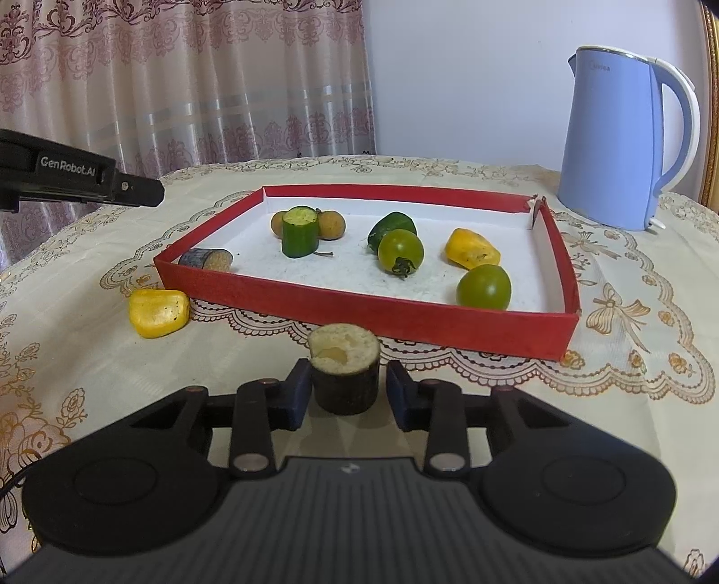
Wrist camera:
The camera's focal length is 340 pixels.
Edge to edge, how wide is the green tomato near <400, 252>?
Roughly 3.5 centimeters
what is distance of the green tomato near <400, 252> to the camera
Roughly 24.1 centimeters
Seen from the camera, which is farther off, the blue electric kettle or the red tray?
The blue electric kettle
